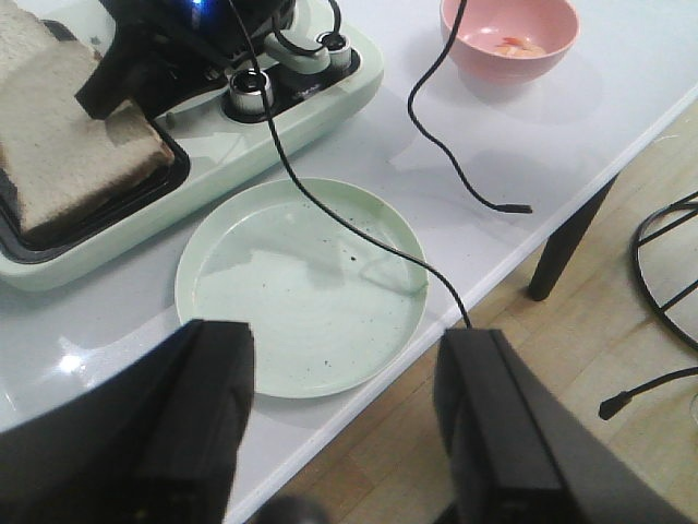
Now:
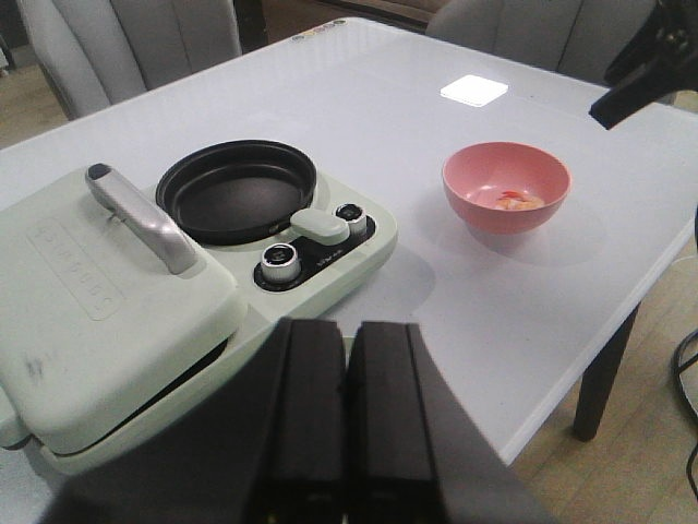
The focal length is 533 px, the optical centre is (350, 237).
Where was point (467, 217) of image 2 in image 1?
[461, 61]
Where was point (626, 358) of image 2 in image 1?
[591, 229]
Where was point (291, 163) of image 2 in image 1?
out of view
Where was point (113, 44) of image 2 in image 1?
out of view
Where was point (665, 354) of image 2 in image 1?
[629, 228]
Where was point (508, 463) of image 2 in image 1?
[466, 310]
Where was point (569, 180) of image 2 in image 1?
[577, 30]
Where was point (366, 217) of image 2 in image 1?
[351, 50]
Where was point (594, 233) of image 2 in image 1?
[592, 91]
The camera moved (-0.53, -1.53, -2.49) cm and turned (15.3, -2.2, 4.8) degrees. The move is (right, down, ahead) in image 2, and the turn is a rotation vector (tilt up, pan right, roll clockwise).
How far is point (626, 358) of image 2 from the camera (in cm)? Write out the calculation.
Match in image 1: (591, 229)
Lens distortion: small
Corrected for the turn = (591, 229) rotated by (-15.3, 2.2, -4.8) degrees = (628, 353)
Parallax in y = 353 - 358 = -5 px, too small to triangulate
Depth ~ 140.9 cm
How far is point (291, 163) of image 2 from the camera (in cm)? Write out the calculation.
Match in image 1: out of view, so can't triangulate
Depth ~ 60.2 cm
